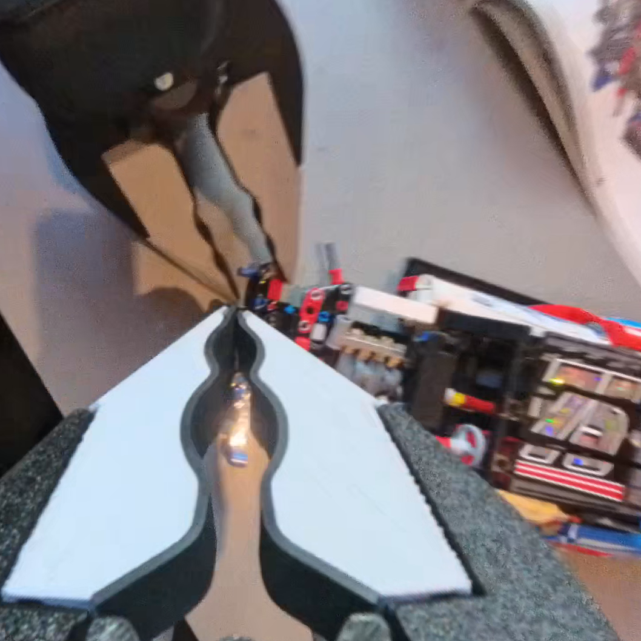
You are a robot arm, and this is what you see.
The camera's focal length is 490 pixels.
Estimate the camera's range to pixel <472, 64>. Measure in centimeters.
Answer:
The distance between the lens and pixel <472, 64> is 31.4 centimetres.
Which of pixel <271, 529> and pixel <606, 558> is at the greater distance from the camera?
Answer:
Between pixel <271, 529> and pixel <606, 558>, the one lying at greater depth is pixel <606, 558>.
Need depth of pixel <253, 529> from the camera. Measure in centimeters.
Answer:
From the viewpoint of this photo, pixel <253, 529> is 25.7 centimetres away.
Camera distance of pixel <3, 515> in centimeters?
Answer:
Pixel <3, 515> appears at a camera distance of 6.4 centimetres.
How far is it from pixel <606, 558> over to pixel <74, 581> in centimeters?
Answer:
In the real scene, pixel <606, 558> and pixel <74, 581> are separated by 35.2 centimetres, point to point.
